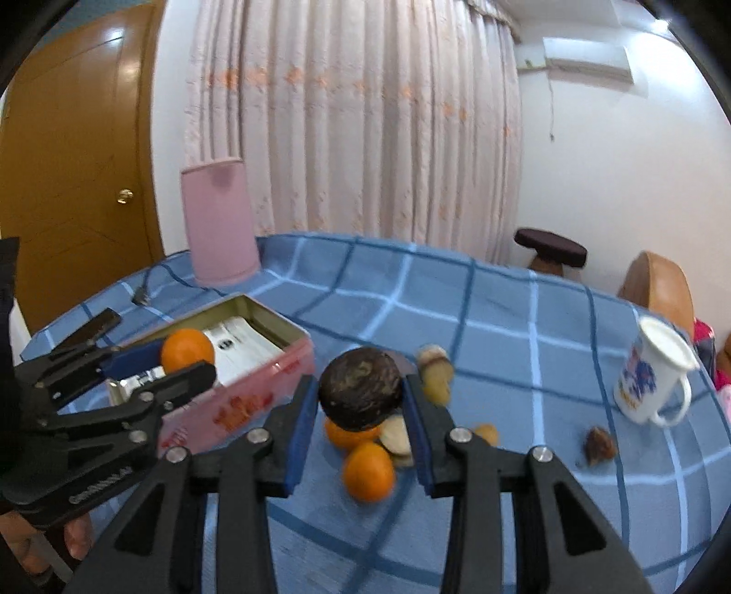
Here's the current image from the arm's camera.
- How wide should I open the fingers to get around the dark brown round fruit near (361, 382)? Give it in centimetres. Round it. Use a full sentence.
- For the dark brown round fruit near (361, 382), the width is 4 centimetres.
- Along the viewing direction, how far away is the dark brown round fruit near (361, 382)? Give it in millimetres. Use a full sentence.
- From where the picture was taken, the dark brown round fruit near (361, 382) is about 114 millimetres away.
